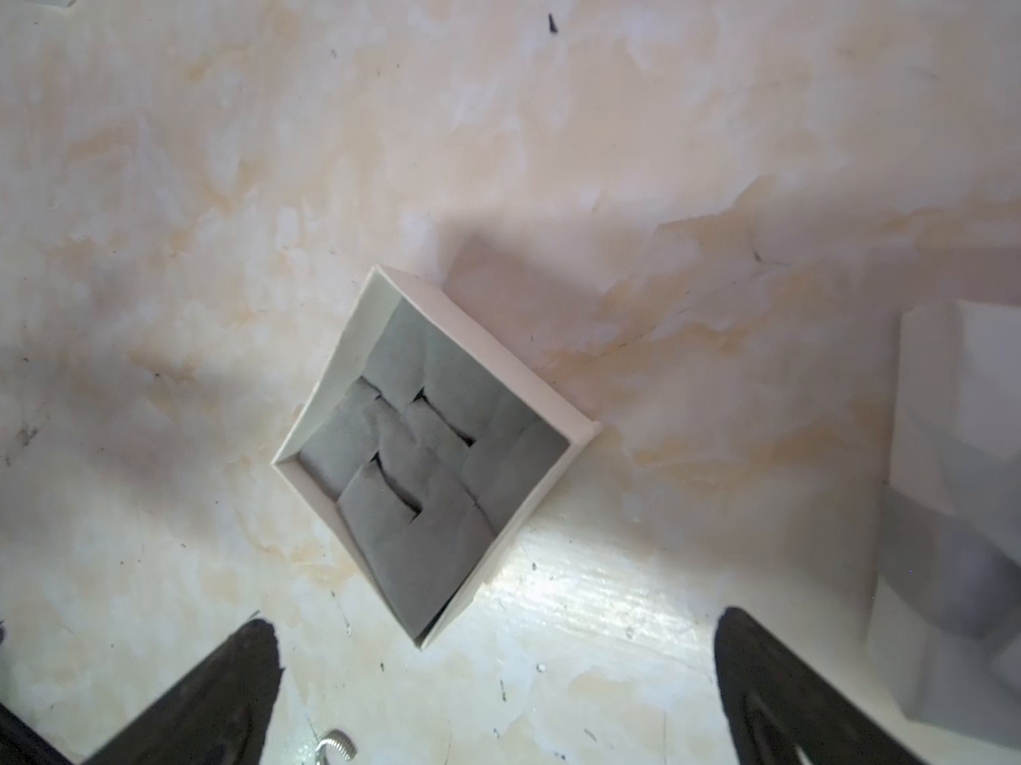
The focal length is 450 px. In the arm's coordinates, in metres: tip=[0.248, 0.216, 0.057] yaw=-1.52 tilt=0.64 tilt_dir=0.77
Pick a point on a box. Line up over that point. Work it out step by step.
Box: pixel (1010, 639)
Where the gripper would land: (570, 561)
Gap right in the image ~ 0.086 m
Gap up in the image ~ 0.011 m (measured in the arm's xy plane; from this camera angle, the point appears below the landing spot)
Image right, in the arm's axes = (cos(yaw), sin(yaw)) = (cos(-1.52), sin(-1.52)) = (0.051, -0.999)
Image up, in the arm's axes = (-sin(yaw), cos(yaw)) = (0.999, 0.051)
Move = gap right * image right + gap up * image up = 0.086 * (0.051, -0.999) + 0.011 * (0.999, 0.051) = (0.015, -0.085) m
New position = tip + move = (0.248, 0.216) + (0.015, -0.085) = (0.263, 0.131) m
Length of the move = sqrt(0.015**2 + (-0.085)**2) = 0.086 m
Lined up before moving (within 0.02 m)? 0.086 >= 0.02, so no
